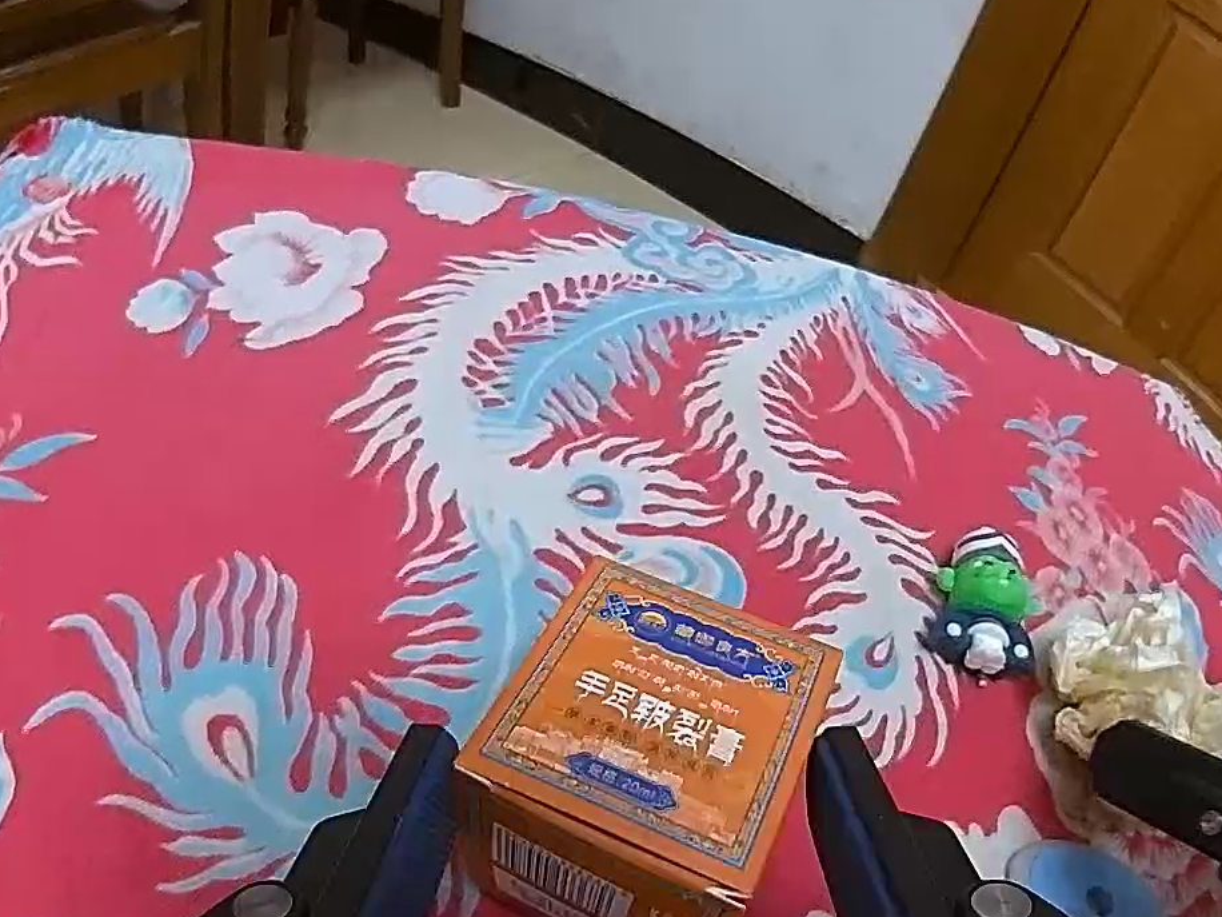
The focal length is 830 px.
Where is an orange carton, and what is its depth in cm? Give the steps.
Location: (633, 772)
Edge pixels: (495, 703), (778, 824)
Size in pixels = sqrt((778 - 495)**2 + (824 - 703)**2) = 308 px
Actual size ~ 4.3 cm
Depth = focal length * actual size / size in pixels = 830 * 4.3 / 308 = 11.6 cm
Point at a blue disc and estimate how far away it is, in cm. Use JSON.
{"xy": [1107, 898], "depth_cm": 16.6}
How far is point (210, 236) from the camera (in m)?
0.238
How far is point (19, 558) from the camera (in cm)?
15.2
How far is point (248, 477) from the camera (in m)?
0.185
